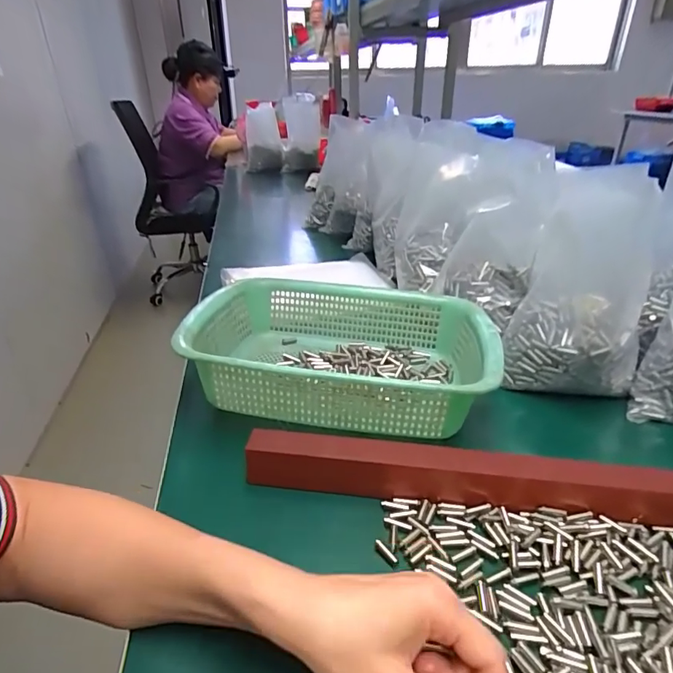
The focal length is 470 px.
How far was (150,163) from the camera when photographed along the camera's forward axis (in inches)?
87.99

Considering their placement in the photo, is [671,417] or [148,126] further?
[148,126]

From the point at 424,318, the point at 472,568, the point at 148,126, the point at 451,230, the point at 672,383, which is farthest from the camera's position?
the point at 148,126

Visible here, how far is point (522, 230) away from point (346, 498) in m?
0.365

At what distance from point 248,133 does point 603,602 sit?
66.93 inches

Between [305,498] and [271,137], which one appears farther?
[271,137]

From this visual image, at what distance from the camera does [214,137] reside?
84.56 inches

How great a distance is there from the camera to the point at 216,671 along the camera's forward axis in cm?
25.3

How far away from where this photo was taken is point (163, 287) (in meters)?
2.710

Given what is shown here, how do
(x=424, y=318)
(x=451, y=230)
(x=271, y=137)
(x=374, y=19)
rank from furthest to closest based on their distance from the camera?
(x=271, y=137) → (x=374, y=19) → (x=451, y=230) → (x=424, y=318)

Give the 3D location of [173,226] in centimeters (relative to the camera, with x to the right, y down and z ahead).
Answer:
(-85.1, -57.0, 246.1)

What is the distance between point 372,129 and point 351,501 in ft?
2.630

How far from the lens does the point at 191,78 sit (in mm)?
2098

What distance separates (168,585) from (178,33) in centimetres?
284.5

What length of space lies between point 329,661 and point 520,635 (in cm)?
13.1

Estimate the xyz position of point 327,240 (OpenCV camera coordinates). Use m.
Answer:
(-0.019, -0.213, 1.048)

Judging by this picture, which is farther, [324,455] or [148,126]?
[148,126]

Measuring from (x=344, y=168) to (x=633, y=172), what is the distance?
617 millimetres

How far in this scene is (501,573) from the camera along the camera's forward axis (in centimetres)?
30.6

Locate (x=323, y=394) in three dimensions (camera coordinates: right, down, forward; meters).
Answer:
(-0.011, 0.050, 0.401)

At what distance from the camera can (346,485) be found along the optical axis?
379mm

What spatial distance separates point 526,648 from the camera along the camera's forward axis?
26.3 centimetres

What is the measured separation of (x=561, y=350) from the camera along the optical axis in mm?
461
